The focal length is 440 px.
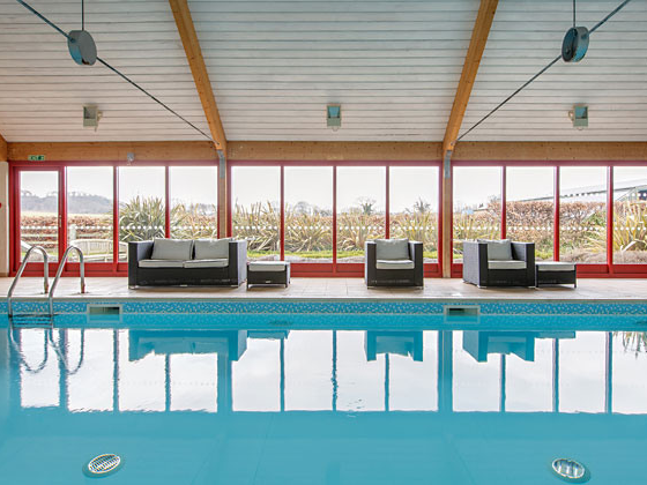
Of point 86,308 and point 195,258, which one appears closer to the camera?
point 86,308

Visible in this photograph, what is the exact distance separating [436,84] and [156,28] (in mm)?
4207

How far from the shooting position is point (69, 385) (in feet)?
10.8

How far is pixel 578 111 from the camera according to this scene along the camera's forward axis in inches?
281

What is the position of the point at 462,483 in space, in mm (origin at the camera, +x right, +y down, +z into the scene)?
(635, 1098, 1982)

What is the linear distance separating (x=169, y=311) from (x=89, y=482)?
394 centimetres

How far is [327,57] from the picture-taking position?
653 centimetres

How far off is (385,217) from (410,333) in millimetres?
3909

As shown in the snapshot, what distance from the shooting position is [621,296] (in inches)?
235

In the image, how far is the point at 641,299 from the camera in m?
5.66

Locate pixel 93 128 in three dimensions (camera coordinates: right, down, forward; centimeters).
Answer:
(-418, -207, 806)

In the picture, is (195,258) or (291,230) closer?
(195,258)

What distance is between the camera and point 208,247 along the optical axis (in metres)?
7.24

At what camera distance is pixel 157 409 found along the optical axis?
2.81 m

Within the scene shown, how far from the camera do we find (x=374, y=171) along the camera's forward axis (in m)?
8.49

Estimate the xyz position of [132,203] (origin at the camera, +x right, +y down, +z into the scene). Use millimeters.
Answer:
(-3729, -756, 8647)

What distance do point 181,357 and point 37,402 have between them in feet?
3.92

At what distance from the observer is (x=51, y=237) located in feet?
28.5

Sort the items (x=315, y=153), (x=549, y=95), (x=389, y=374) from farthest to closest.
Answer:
(x=315, y=153), (x=549, y=95), (x=389, y=374)

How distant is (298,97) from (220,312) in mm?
3773

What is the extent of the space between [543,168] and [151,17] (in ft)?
23.6

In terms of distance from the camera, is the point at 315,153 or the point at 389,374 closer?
the point at 389,374

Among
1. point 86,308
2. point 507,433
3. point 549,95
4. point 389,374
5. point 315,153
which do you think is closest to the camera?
point 507,433
